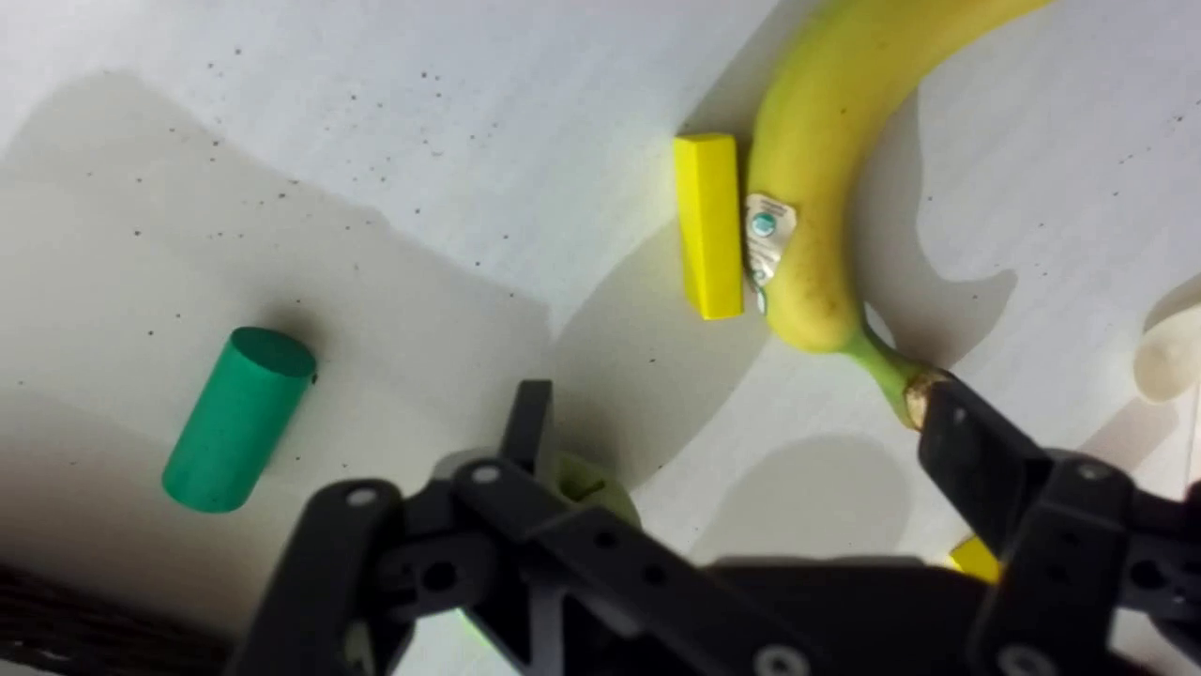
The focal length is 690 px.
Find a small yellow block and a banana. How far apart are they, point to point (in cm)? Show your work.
Small yellow block: pixel (706, 158), depth ≈ 22.0 cm
Banana: pixel (874, 43), depth ≈ 20.9 cm
Difference across the image ≈ 5.8 cm
Depth difference = 22.0 - 20.9 = 1.1 cm
Straight-line distance = sqrt(difference across the image^2 + depth difference^2) = sqrt(5.8^2 + 1.1^2) = 5.9 cm
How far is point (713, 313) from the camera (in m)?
0.24
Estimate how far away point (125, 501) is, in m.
0.26
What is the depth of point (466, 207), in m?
0.24
